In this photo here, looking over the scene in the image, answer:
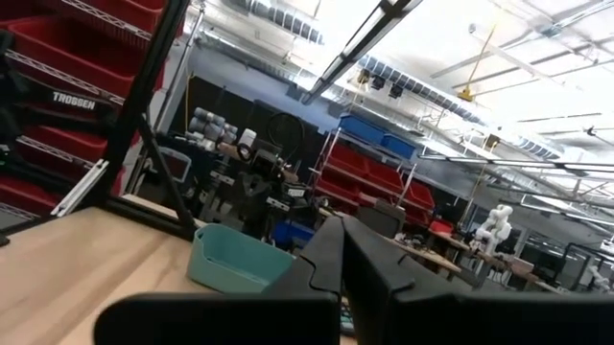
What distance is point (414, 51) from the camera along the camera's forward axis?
9.466 ft

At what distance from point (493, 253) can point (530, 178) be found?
175.8 centimetres

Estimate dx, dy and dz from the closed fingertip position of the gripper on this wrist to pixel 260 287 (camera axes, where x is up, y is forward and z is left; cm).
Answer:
(-17.8, 42.3, 9.4)

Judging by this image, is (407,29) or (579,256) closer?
(407,29)

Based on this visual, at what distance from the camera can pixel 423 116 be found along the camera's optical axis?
3.644 meters

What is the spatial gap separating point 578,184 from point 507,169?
785mm

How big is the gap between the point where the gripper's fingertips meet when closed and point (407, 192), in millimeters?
3347

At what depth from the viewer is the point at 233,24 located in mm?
3516

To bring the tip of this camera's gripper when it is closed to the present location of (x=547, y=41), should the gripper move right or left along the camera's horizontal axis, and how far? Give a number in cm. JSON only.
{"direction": "right", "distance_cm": 168.5}

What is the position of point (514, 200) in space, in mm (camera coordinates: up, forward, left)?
(-350, 3973, -2646)

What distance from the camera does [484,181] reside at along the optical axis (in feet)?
12.629

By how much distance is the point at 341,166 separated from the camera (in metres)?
3.020

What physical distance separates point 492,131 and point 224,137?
2781 mm

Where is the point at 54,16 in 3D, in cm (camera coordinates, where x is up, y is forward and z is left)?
(67.4, 132.1, 109.4)

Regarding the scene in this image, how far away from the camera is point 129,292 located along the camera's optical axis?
0.454 m

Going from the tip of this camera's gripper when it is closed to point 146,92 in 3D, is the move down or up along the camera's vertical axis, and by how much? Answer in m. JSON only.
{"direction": "up", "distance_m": 0.194}

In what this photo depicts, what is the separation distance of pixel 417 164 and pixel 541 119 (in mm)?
1303

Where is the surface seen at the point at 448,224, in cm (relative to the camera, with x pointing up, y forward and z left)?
(-52.3, 317.2, -142.5)

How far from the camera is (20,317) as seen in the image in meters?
0.337

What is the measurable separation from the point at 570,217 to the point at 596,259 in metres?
0.791

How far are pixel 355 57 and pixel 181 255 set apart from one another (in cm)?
236.6

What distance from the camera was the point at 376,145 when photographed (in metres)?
3.182

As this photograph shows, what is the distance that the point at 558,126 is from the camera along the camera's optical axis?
299.0cm

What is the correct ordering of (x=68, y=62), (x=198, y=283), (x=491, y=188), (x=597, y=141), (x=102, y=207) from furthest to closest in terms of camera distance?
(x=491, y=188), (x=597, y=141), (x=68, y=62), (x=102, y=207), (x=198, y=283)

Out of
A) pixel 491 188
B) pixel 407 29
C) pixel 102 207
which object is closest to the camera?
pixel 102 207

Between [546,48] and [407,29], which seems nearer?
[546,48]

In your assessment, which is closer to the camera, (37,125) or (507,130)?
(37,125)
